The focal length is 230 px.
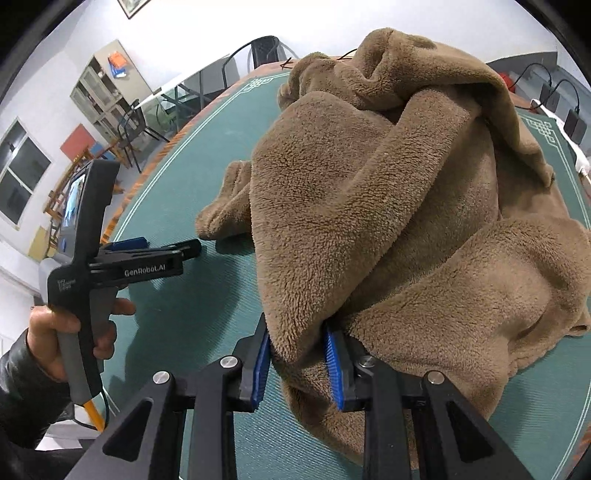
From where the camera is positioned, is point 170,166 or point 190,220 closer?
point 190,220

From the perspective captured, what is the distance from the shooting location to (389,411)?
0.164 feet

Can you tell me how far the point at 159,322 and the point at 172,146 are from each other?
39.6 centimetres

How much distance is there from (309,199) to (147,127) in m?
2.849

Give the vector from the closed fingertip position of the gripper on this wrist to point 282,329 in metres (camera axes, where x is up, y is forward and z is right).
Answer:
(0.009, -0.042, -0.008)

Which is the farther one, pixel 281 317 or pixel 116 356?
pixel 116 356

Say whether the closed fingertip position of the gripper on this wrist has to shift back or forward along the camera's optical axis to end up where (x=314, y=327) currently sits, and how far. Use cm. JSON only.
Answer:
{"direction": "back", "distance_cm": 4.1}

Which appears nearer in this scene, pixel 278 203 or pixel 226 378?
pixel 226 378

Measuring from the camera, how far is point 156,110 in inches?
77.71

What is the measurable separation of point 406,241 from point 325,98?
0.104 m

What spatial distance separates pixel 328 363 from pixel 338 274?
3.7cm

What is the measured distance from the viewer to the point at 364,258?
0.306 ft

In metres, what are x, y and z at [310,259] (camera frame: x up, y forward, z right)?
(0.000, 0.091, 0.005)

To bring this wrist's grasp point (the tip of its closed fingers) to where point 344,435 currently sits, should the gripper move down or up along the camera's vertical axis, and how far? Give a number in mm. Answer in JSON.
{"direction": "down", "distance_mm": 37}

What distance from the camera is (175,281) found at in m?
0.212

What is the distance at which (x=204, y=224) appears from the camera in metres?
0.188

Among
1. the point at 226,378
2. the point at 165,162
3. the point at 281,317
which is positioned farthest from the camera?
the point at 165,162

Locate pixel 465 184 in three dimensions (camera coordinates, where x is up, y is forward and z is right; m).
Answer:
(0.045, 0.101, 0.097)

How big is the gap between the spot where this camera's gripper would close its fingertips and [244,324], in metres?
0.066

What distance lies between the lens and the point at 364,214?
0.093 m

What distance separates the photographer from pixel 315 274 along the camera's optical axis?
0.292 ft

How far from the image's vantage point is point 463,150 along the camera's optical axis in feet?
0.318

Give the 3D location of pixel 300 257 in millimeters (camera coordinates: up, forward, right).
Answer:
(1, 93, 1)

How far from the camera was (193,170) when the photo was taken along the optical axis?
31.5cm

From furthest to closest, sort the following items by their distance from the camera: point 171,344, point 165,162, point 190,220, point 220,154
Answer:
point 165,162 → point 220,154 → point 190,220 → point 171,344

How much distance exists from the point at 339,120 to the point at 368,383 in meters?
0.132

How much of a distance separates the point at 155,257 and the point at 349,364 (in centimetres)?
15.5
